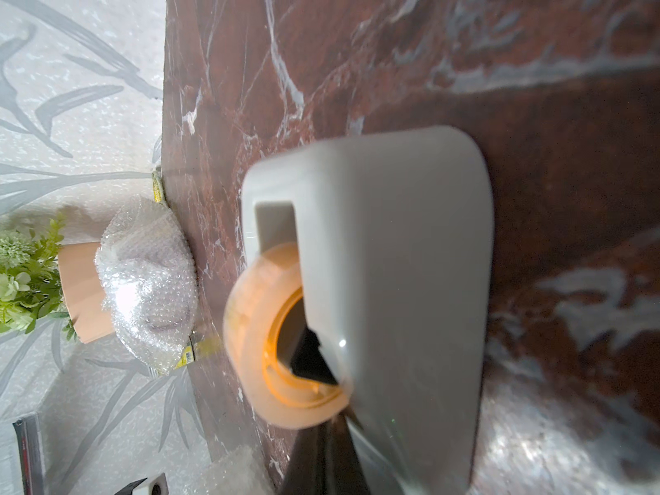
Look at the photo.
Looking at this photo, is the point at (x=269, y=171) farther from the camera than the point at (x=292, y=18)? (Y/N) N.
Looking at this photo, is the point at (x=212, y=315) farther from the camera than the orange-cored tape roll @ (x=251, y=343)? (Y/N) Y.
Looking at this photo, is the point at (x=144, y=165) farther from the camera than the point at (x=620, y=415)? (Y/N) Y.
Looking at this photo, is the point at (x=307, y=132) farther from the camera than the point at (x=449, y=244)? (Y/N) Y.
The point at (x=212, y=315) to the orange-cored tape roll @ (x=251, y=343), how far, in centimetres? About 35.3 centimeters.
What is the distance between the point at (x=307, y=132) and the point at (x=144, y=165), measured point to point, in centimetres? About 53.0 centimeters.
